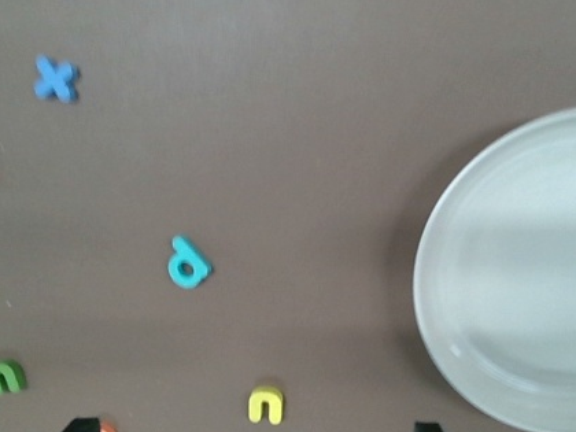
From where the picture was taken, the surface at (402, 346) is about thirty-five centimetres away.
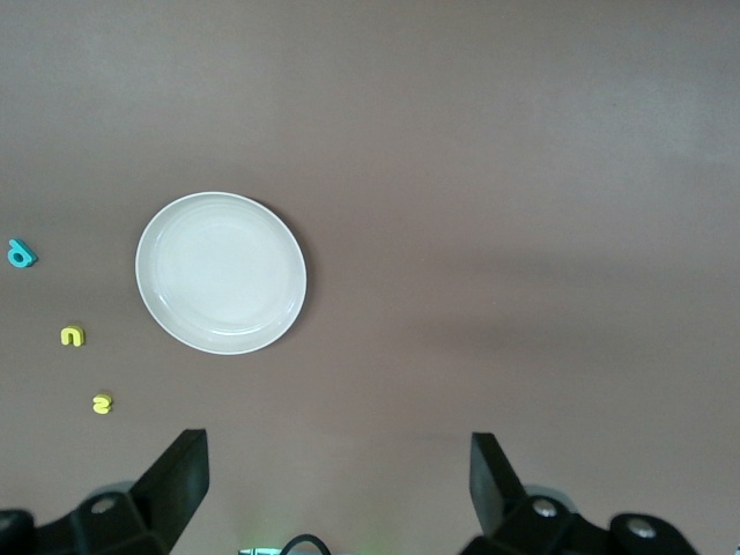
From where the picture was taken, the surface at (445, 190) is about fifty-two centimetres away.
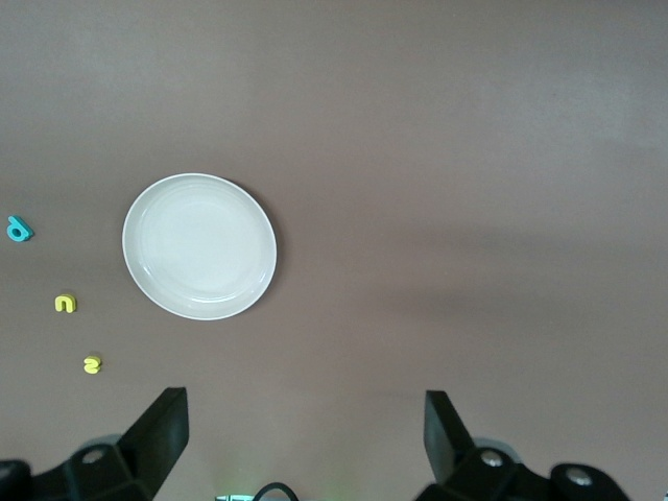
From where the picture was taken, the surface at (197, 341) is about fifty-nine centimetres away.
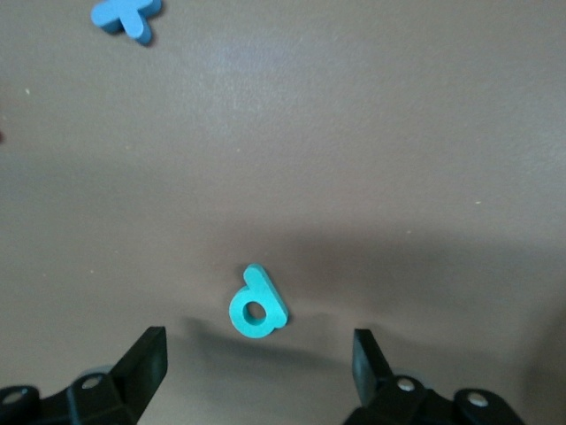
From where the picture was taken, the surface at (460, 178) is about fifteen centimetres away.
